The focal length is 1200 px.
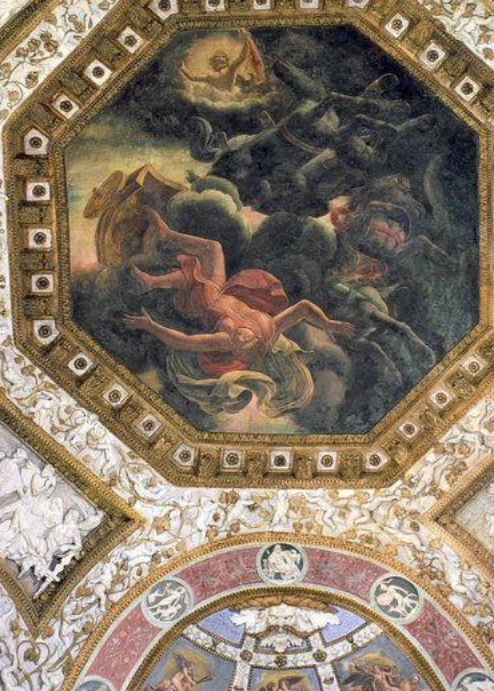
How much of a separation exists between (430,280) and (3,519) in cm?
586

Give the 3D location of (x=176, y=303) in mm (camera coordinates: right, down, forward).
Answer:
(-864, -532, 14927)

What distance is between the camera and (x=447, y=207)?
1441cm

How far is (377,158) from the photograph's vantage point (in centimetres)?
1435

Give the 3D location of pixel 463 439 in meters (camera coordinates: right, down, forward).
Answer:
(2.64, 1.13, 14.72)

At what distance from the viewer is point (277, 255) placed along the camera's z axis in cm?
1473

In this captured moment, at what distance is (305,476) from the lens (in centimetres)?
1511

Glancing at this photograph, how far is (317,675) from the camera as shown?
14928mm

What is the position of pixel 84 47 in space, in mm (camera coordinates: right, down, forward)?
(-1898, -3493, 13886)

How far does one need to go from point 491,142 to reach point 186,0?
3.98 meters

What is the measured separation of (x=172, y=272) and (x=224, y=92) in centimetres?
230

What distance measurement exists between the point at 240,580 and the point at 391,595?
6.07ft

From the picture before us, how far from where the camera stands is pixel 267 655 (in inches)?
591

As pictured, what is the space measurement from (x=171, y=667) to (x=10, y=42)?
7.68 meters

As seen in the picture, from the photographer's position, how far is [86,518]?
14.9 meters

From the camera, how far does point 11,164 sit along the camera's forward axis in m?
14.2

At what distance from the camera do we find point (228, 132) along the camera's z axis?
47.1 feet

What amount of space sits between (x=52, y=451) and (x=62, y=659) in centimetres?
240
